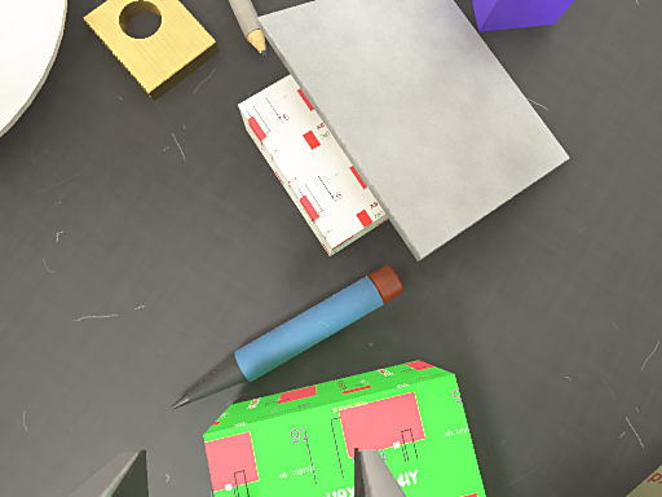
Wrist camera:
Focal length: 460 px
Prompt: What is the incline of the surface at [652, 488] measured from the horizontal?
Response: 90 degrees

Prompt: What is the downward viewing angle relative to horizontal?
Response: 81 degrees

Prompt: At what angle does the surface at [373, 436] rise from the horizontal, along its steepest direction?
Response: 0 degrees

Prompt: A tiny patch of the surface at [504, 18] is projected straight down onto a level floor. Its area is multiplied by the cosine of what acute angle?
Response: 90 degrees

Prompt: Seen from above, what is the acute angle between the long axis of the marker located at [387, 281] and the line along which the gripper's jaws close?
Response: 30 degrees

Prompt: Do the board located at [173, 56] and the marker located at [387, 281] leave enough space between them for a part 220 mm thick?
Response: No

